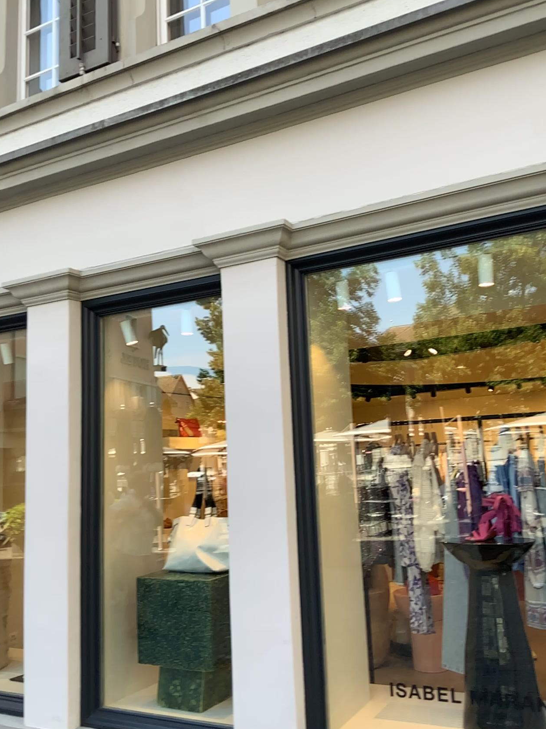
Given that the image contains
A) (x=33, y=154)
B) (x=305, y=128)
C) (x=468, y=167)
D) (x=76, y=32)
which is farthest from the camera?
(x=76, y=32)

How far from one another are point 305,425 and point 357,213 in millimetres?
978

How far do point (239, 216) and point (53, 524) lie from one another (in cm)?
183

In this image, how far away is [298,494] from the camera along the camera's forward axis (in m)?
3.09

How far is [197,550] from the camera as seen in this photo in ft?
12.2

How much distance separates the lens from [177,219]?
347cm

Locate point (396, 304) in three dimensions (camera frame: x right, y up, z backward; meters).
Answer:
(0.70, 0.34, -3.94)

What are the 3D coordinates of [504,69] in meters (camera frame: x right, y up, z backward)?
(0.92, 1.18, -2.75)

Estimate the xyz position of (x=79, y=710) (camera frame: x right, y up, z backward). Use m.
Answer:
(-0.97, -1.73, -3.52)

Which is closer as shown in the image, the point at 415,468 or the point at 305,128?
the point at 305,128

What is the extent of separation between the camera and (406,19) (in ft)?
9.07

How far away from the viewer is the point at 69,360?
373 cm

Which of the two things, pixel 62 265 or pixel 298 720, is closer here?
pixel 298 720

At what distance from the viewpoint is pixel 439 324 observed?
386 centimetres

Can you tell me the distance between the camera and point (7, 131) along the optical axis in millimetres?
4107

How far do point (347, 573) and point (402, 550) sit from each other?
1.57ft

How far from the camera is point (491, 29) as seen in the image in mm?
2638

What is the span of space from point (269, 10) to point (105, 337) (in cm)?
192

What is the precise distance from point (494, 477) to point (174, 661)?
6.62 feet

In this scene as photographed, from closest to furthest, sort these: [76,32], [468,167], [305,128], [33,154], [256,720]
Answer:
1. [468,167]
2. [256,720]
3. [305,128]
4. [33,154]
5. [76,32]

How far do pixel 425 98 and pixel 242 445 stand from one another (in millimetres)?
1687

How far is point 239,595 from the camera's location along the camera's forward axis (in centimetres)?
307
